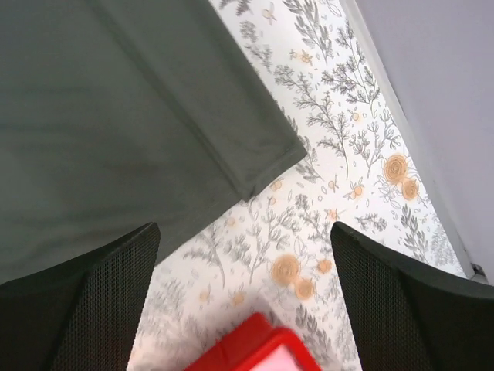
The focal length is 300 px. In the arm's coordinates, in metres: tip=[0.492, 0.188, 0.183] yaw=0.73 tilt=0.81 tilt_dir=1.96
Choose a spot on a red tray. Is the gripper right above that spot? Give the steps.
Red tray: pixel (255, 339)
Where the gripper would land: (190, 186)
Offset right in the image ≈ 0.058 m
Offset up in the image ≈ -0.160 m
Image right, in the arm's axes = (cos(yaw), sin(yaw)) = (cos(0.73), sin(0.73)) = (0.745, 0.667)
Image up, in the arm's axes = (-sin(yaw), cos(yaw)) = (-0.667, 0.745)
Move = offset right × image right + offset up × image up = 0.058 × (0.745, 0.667) + (-0.160) × (-0.667, 0.745) = (0.150, -0.081) m
New position = tip + move = (0.492, 0.188) + (0.150, -0.081) = (0.642, 0.107) m
Length of the move = √(0.150² + (-0.081)²) = 0.170 m
Lined up (within 0.02 m)? 0.170 ≥ 0.02, so no
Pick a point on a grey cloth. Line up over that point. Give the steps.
Grey cloth: pixel (140, 119)
Where the gripper would land: (190, 186)
Offset right in the image ≈ -0.048 m
Offset up in the image ≈ 0.068 m
Image right, in the arm's axes = (cos(yaw), sin(yaw)) = (cos(0.73), sin(0.73)) = (0.745, 0.667)
Image up, in the arm's axes = (-sin(yaw), cos(yaw)) = (-0.667, 0.745)
Move = offset right × image right + offset up × image up = -0.048 × (0.745, 0.667) + 0.068 × (-0.667, 0.745) = (-0.081, 0.019) m
New position = tip + move = (0.492, 0.188) + (-0.081, 0.019) = (0.411, 0.207) m
Length of the move = √((-0.081)² + 0.019²) = 0.083 m
Lined up before the move (within 0.02 m)? 0.083 ≥ 0.02, so no
